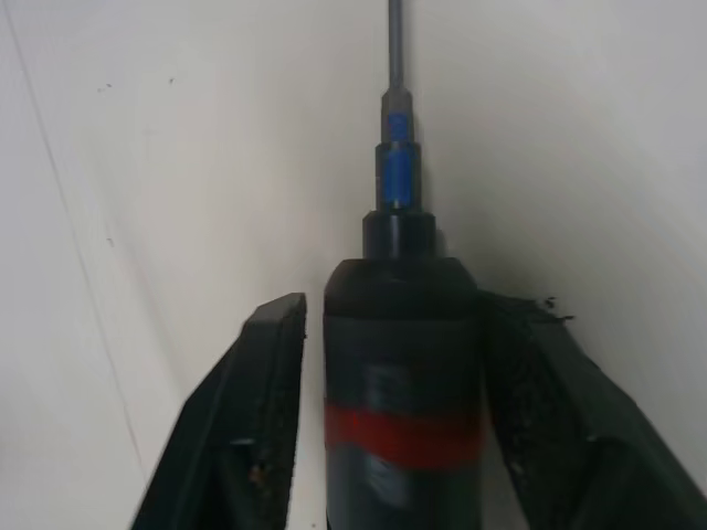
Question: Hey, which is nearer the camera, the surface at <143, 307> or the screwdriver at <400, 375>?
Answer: Closer: the screwdriver at <400, 375>

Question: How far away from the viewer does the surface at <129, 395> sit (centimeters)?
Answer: About 16.2 centimeters.

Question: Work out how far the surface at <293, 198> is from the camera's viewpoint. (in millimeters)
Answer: 118 millimeters from the camera.

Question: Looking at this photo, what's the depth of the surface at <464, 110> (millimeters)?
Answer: It's 95 millimeters away.

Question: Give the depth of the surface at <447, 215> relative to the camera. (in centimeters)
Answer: Estimated at 9.6 centimeters.

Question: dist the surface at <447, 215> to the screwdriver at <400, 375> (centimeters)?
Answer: I'd say 3.7 centimeters.

